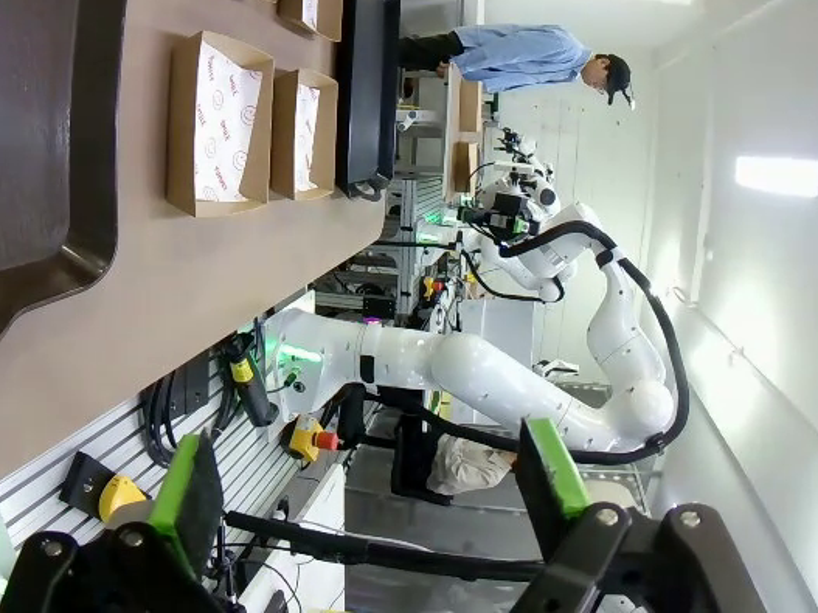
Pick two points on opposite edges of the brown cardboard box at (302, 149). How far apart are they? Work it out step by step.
Actual size ~ 15.5 cm
Edge pixels: (301, 199), (306, 70)
Apparent size = sqrt((306 - 301)**2 + (199 - 70)**2) = 129 px
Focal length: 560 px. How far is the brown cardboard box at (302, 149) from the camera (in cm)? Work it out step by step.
Depth = focal length * actual size / apparent size = 560 * 15.5 / 129 = 67.3 cm
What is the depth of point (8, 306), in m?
0.244
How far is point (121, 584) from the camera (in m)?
0.084
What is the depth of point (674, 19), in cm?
406.4
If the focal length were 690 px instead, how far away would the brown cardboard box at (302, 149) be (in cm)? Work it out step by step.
Depth = focal length * actual size / apparent size = 690 * 15.5 / 129 = 82.9 cm
